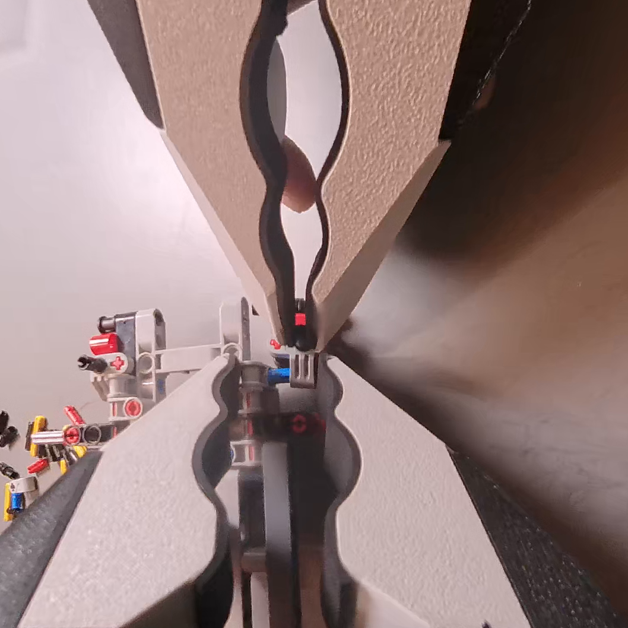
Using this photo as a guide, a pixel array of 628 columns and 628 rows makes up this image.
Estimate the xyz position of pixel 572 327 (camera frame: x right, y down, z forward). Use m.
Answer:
(0.068, 0.006, 0.134)

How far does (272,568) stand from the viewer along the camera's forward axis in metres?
0.13

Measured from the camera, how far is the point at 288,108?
186 millimetres

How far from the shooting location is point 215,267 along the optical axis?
19.7cm

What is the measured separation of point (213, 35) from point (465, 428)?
11.6 cm

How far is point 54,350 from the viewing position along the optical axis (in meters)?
0.24

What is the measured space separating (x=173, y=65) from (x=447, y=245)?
3.48 inches

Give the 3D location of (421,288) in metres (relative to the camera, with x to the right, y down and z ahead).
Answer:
(0.033, -0.006, 0.155)

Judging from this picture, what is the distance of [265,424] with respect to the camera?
13.9 centimetres

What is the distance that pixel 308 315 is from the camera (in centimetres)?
13.1

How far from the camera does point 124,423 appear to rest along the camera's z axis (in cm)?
15.0

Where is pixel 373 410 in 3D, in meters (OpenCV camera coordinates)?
(0.013, 0.023, 0.106)

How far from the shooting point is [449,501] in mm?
81

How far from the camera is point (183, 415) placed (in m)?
0.10
